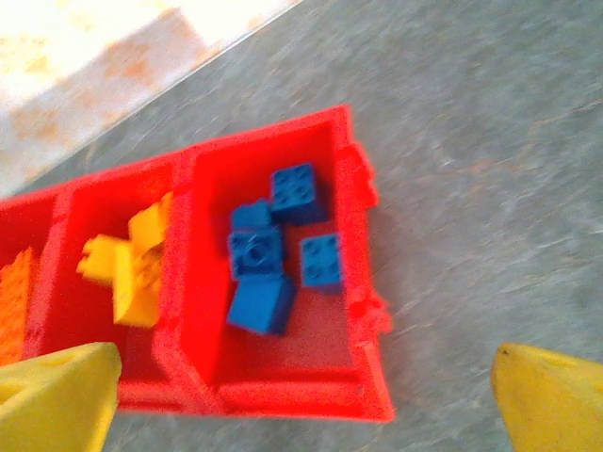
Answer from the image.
### What lateral and vertical jog brings the TCP onto the line toward the end bin at pixel (283,400)? Give it in inches.
left: 0.5 / down: 4.7

### From the fingertips, how far forward (along the gripper axis) is the end bin at pixel (283,400)? Give it in inches. Leave out the unit.
3.2

